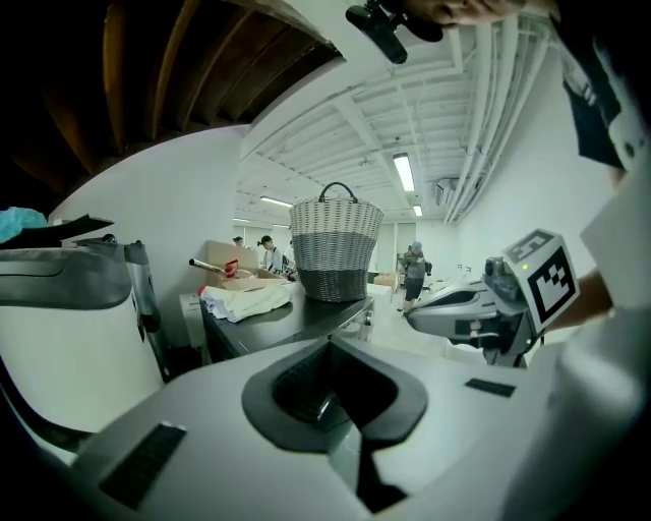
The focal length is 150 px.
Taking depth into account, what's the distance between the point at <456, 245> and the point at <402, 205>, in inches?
The distance is about 78.4 in.
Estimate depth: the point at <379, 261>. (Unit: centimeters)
The point at <379, 261> sits about 463.9 cm away.
